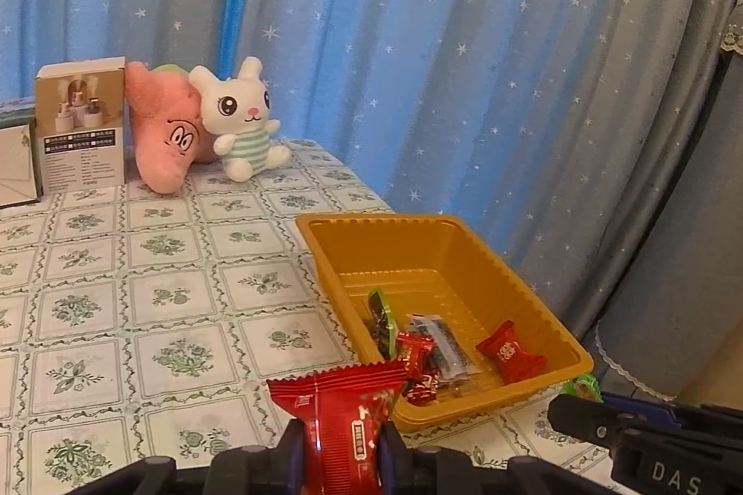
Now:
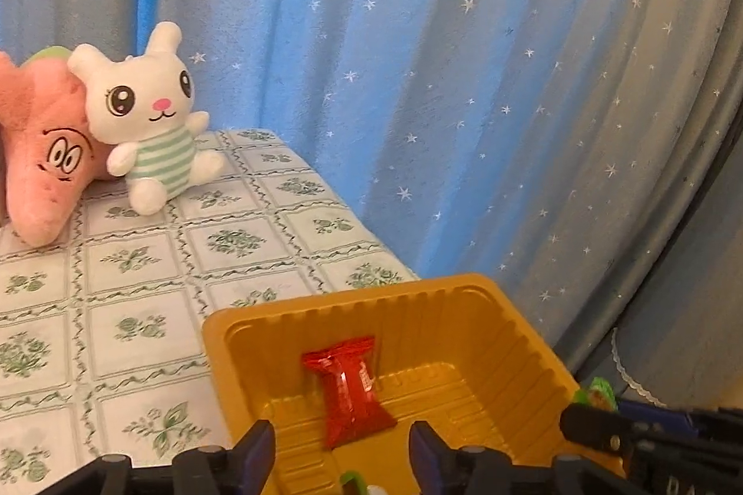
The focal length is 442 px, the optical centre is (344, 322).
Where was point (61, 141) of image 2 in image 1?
[180, 128]
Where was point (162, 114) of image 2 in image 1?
[253, 118]
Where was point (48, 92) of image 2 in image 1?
[173, 95]
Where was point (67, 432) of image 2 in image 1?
[201, 281]
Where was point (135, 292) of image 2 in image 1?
[238, 221]
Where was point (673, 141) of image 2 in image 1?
[637, 152]
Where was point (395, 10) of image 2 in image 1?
[407, 53]
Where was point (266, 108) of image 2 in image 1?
[310, 124]
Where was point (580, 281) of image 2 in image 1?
[564, 275]
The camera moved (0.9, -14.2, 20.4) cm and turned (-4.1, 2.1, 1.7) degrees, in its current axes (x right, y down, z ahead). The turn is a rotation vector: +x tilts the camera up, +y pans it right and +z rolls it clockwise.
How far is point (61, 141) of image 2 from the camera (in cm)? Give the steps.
Same point in image 1: (180, 128)
Lens distortion: too large to triangulate
Depth: about 34.8 cm
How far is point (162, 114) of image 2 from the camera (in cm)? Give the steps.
Same point in image 1: (253, 118)
Lens distortion: too large to triangulate
Depth: about 36.5 cm
